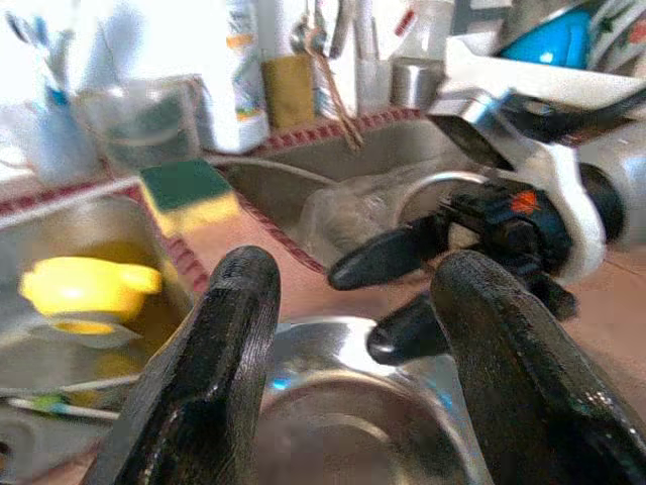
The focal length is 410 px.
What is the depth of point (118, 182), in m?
0.427
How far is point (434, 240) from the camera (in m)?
0.248
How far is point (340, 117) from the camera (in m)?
0.591
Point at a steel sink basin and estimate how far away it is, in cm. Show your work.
Position in the image: (108, 227)
Endpoints: (66, 209), (101, 378)
Size in pixels = √((101 − 66)² + (378 − 209)²) = 173 px
Physical size ≈ 17.9 cm
Distance from the camera = focal length × physical size ÷ size in pixels = 410 × 17.9 ÷ 173 = 42.4 cm
